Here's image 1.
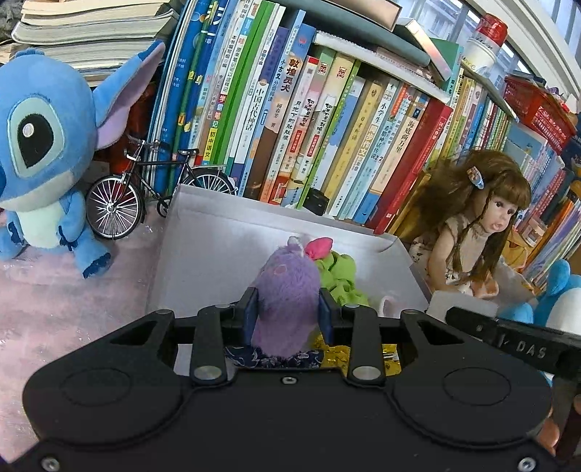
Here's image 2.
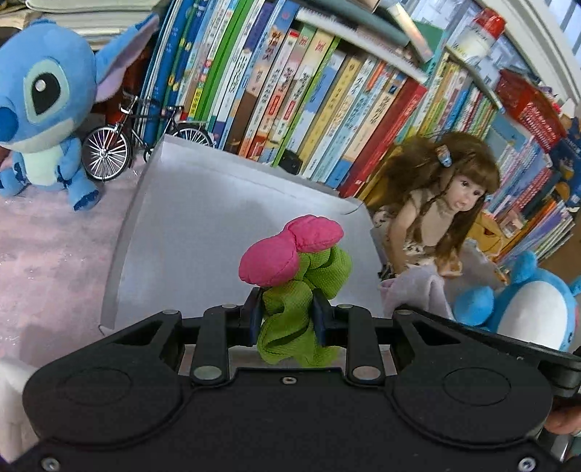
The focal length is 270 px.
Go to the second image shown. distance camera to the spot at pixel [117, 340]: 0.07 m
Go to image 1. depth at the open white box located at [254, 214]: 0.29 m
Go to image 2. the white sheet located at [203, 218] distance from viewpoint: 0.28 m
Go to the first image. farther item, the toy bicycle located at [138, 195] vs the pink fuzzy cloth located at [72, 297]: The toy bicycle
